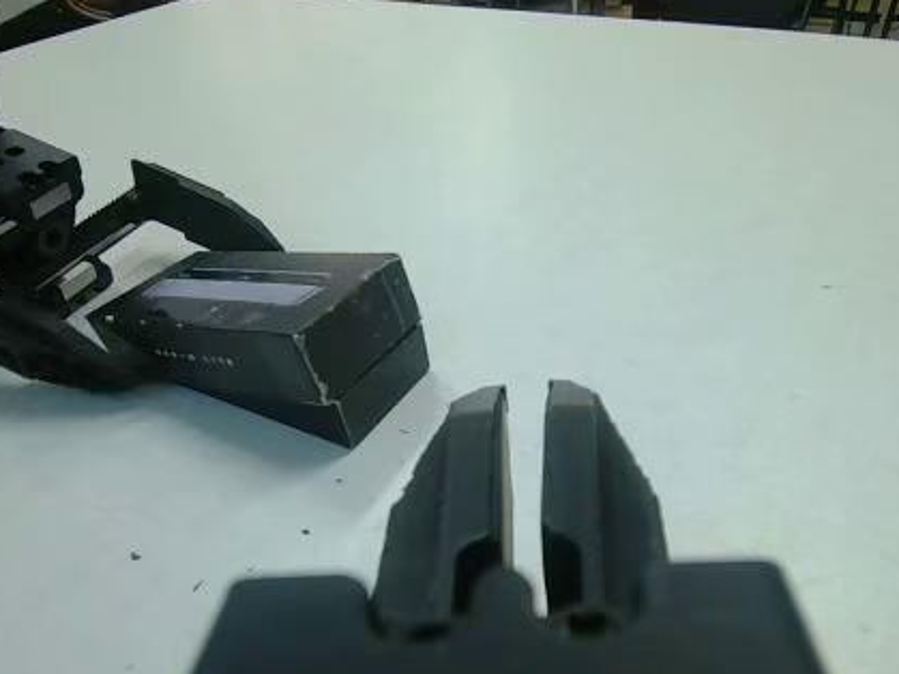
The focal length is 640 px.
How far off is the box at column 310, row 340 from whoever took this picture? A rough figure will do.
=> I'd say 18cm.
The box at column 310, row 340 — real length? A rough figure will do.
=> About 11cm, I think.
